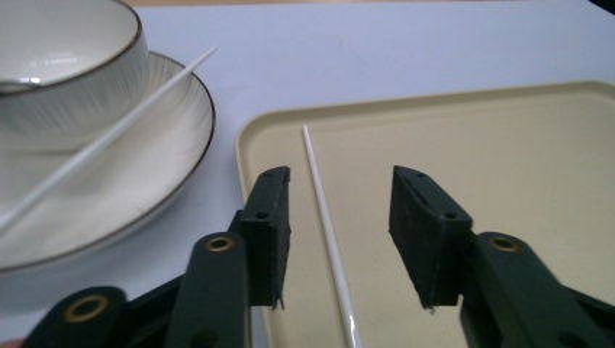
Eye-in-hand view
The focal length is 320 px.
Q1. With the spot at pixel (290, 279) as zero, what's the depth of the plate @ (145, 180), in millimeters? Answer in a sentence.
A1. From the viewpoint, the plate @ (145, 180) is farther than the spot at pixel (290, 279) by approximately 28 millimeters.

Q2. For this photo, is the spot at pixel (73, 142) or the spot at pixel (446, 216) closer to the camera? Answer in a sentence.
A2. Looking at the spot at pixel (73, 142) and the spot at pixel (446, 216), the camera sits closer to the spot at pixel (446, 216).

Q3. Depth check: which is nearer the camera, the spot at pixel (412, 225) or the spot at pixel (324, 270)? Answer in a sentence.
A3. Of the two, the spot at pixel (412, 225) and the spot at pixel (324, 270), the one nearest the camera is the spot at pixel (412, 225).

Q4. Need depth of the spot at pixel (480, 260) from the camera. I need it in millimeters. Answer in a sentence.
A4. Relative to the camera, the spot at pixel (480, 260) sits at a depth of 66 millimeters.

Q5. Please report the distance between the lens and the spot at pixel (93, 253). I need it in millimeters. Answer in a sentence.
A5. The spot at pixel (93, 253) sits 166 millimeters from the camera.

Q6. how far the spot at pixel (446, 216) from the plate @ (145, 180)
I need it in millimeters. Answer in a sentence.
A6. The vector from the spot at pixel (446, 216) to the plate @ (145, 180) has a length of 177 millimeters.

